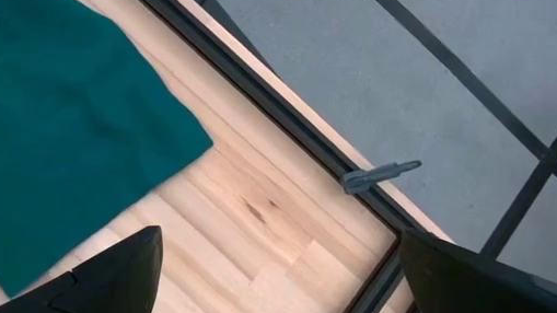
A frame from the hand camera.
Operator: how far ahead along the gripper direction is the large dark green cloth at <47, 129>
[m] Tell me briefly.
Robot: 0.227 m forward.
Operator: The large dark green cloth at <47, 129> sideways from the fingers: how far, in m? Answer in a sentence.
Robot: It comes to 0.193 m left.
